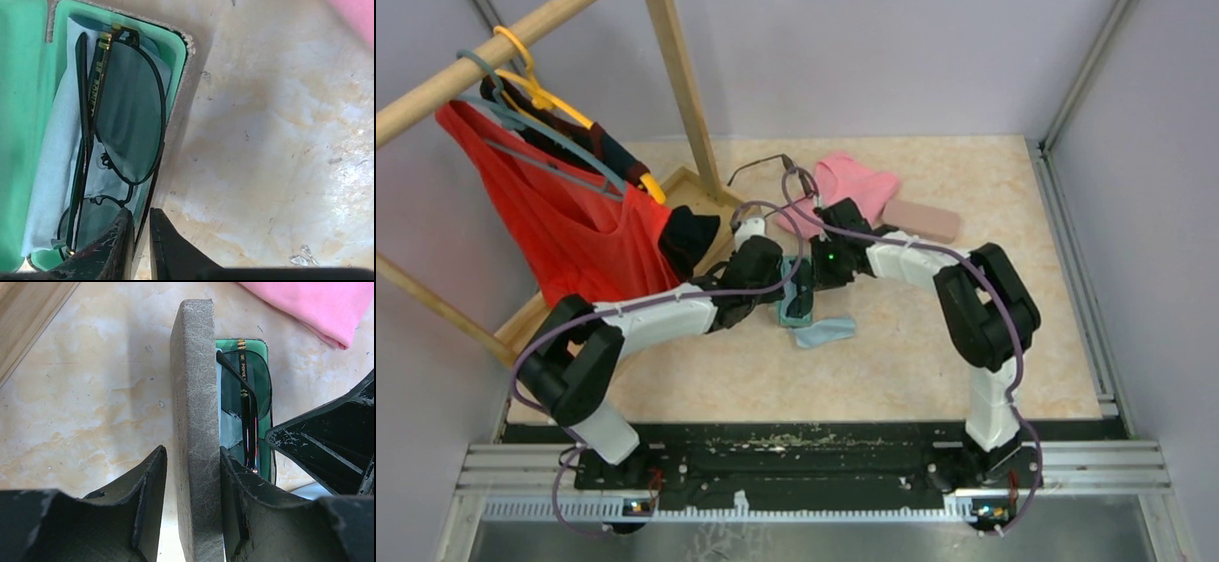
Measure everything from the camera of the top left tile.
required lateral move for the open green-lined case at x=171, y=47 = right
the light-blue cloth at x=50, y=184 from gripper fingertips = 49 millimetres
the open green-lined case at x=171, y=47 distance to camera = 119 millimetres
